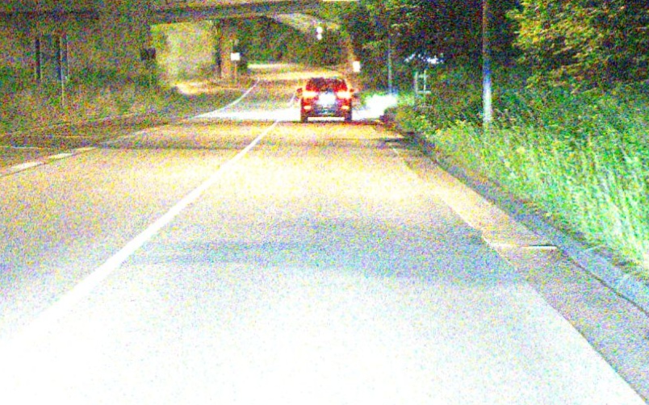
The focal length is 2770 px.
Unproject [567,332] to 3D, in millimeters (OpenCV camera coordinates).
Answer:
(1495, 793, 16992)

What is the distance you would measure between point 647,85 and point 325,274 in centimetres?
1278

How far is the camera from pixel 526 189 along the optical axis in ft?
110

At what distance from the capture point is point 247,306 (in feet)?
60.8

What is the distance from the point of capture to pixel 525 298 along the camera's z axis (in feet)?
64.1

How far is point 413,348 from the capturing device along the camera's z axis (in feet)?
51.6

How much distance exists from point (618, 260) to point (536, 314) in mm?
3216

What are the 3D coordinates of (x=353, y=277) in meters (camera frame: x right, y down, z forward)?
(0.22, 0.57, 21.20)

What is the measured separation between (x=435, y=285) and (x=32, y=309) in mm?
3768

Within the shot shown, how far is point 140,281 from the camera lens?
2076cm

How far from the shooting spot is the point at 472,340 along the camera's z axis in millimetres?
16416

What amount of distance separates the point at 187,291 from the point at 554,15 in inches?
1014

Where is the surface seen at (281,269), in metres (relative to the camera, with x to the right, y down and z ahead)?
(-0.35, 0.53, 22.03)

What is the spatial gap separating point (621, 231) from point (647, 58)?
12604mm

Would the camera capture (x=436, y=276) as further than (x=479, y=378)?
Yes

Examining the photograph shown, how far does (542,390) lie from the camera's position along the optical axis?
45.0ft

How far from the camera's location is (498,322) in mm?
17622

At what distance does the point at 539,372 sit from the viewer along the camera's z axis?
1455 cm

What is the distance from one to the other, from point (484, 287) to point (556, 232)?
6811mm
